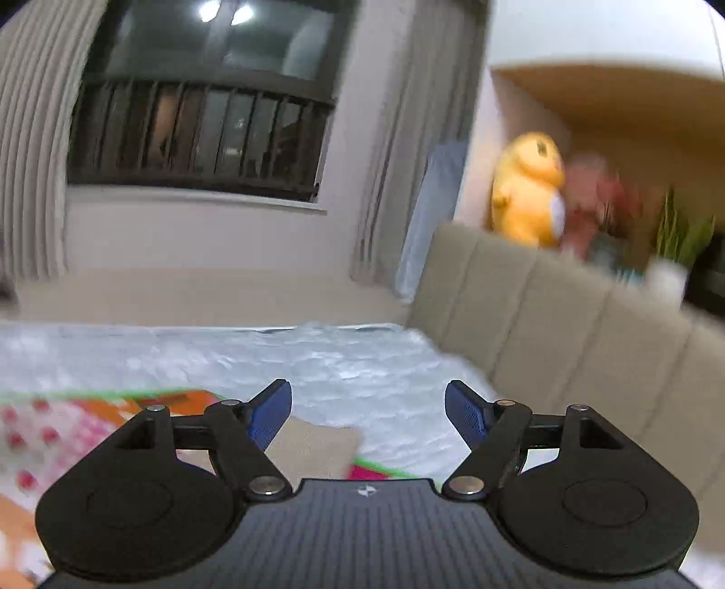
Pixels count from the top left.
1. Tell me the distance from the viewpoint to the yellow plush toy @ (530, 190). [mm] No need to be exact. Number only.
814
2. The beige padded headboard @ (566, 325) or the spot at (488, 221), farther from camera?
spot at (488, 221)
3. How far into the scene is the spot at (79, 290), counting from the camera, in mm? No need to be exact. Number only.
1020
